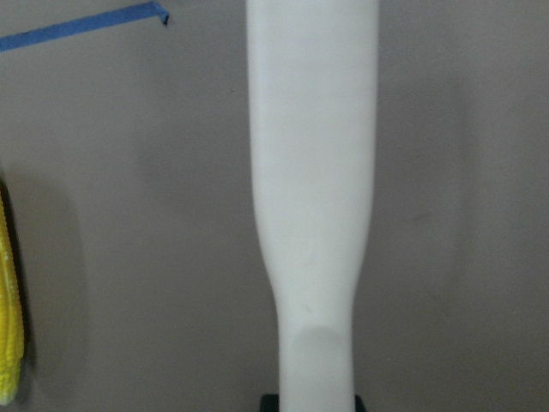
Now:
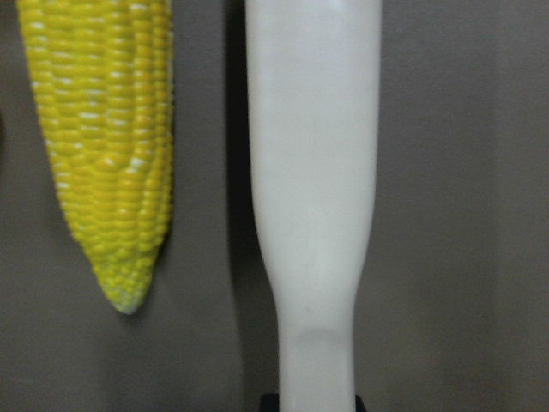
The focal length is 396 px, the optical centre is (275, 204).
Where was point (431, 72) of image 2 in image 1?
[155, 251]
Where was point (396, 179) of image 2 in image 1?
[151, 312]
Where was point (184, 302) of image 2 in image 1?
[49, 394]
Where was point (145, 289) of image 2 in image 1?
[9, 391]
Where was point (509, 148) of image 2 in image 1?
[211, 288]
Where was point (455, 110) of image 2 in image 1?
[174, 270]
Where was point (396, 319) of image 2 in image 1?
[173, 399]
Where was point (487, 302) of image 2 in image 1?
[227, 385]
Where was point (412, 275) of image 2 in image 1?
[175, 370]
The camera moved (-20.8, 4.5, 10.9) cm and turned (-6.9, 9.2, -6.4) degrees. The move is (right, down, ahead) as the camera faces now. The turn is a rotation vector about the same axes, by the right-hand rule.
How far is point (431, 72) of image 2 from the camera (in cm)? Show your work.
In image 1: (155, 251)
Lens distortion: small
Without the rotation = (155, 251) rotated by (6.9, -9.2, 6.4) degrees = (80, 186)
Parallax in x = 80 - 431 = -351 px
Pixels from centre = 80 - 275 = -195 px
Depth = (focal length * move right - pixels from centre * move ahead) / parallax = (396 * (-20.8) - (-195) * 10.9) / (-351) = (-8236.8 - (-2125.5)) / (-351) = -6111.3 / (-351) = 17.4 cm
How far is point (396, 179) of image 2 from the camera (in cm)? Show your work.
In image 1: (151, 312)
Lens distortion: small
Without the rotation = (151, 312) rotated by (6.9, -9.2, 6.4) degrees = (71, 249)
Parallax in x = 71 - 396 = -325 px
Pixels from centre = 71 - 275 = -204 px
Depth = (focal length * move right - pixels from centre * move ahead) / parallax = (396 * (-20.8) - (-204) * 10.9) / (-325) = (-8236.8 - (-2223.6)) / (-325) = -6013.2 / (-325) = 18.5 cm
